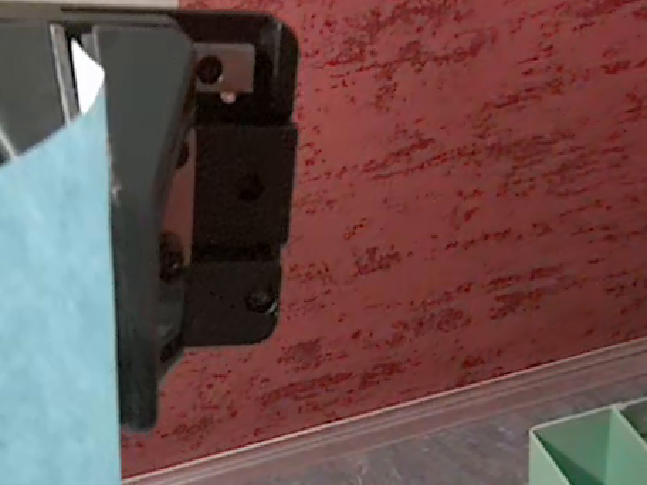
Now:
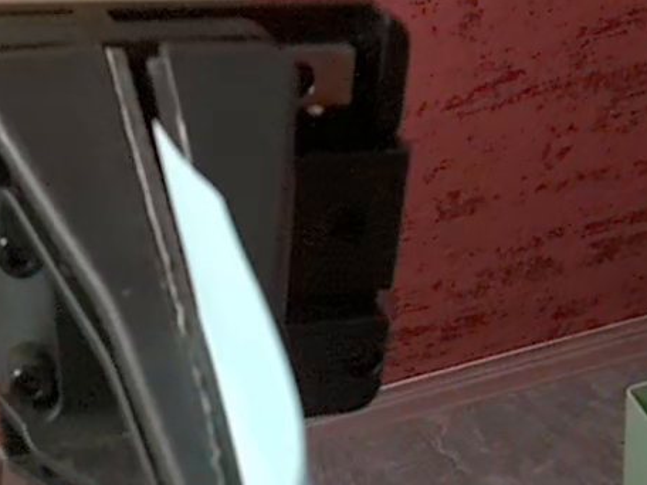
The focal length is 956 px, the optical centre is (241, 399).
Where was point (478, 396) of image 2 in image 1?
[395, 438]
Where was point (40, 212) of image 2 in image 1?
moved
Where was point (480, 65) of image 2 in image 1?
[394, 134]
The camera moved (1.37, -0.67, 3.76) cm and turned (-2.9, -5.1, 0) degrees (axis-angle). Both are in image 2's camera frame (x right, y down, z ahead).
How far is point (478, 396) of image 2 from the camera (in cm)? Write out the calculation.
Same point in image 1: (395, 438)
Lens distortion: small
With the camera's turn undone = (395, 438) rotated by (2.9, 5.1, 0) degrees = (484, 390)
Shift in x = 484 - 478 = 6 px, too small to triangulate
Estimated depth ≈ 77.5 cm
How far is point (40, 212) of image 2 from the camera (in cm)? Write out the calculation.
Same point in image 1: it moved, so can't triangulate
Estimated depth ≈ 11.9 cm
